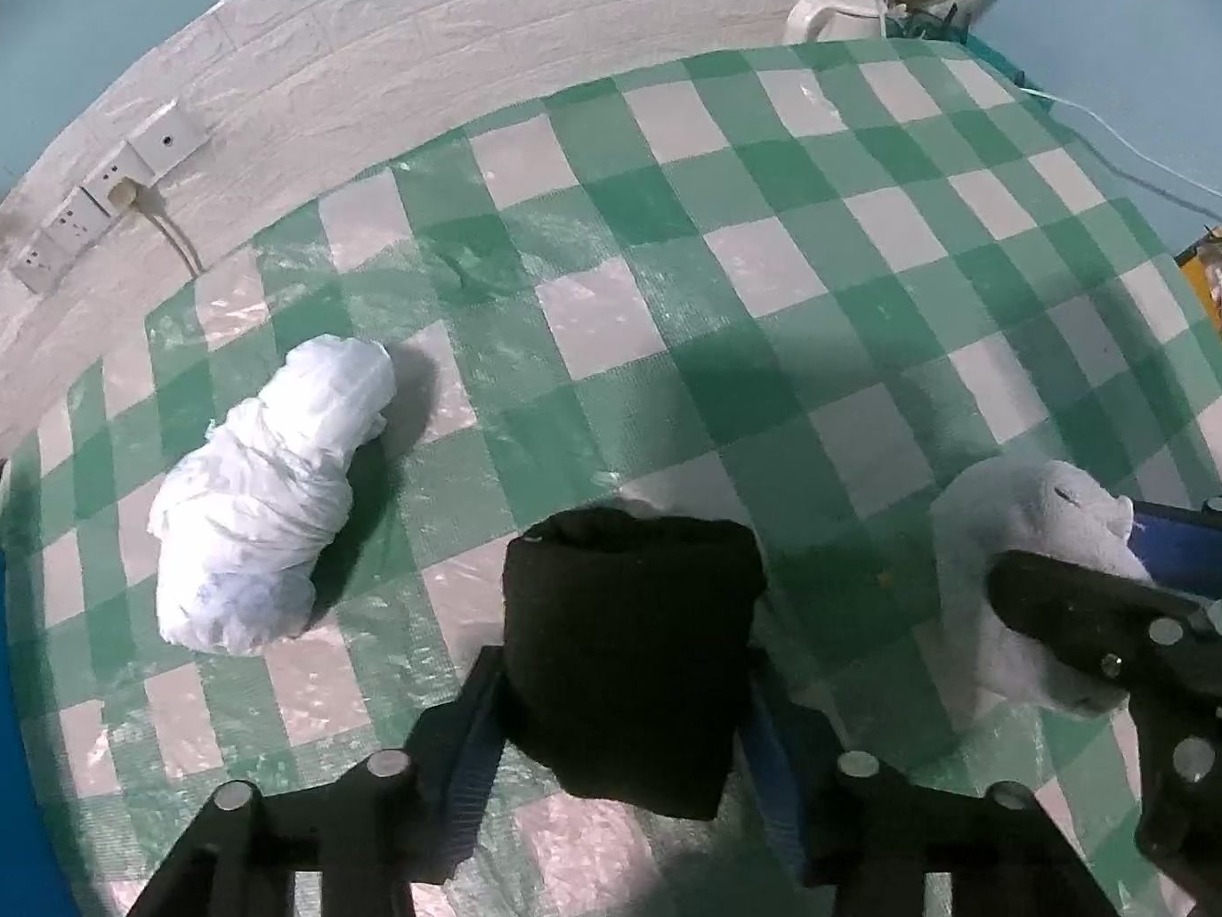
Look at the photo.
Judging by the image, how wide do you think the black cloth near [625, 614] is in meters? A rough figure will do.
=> ~0.05 meters
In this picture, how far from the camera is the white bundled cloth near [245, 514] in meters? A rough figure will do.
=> ~0.11 meters
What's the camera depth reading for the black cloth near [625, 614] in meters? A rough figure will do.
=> ~0.10 meters
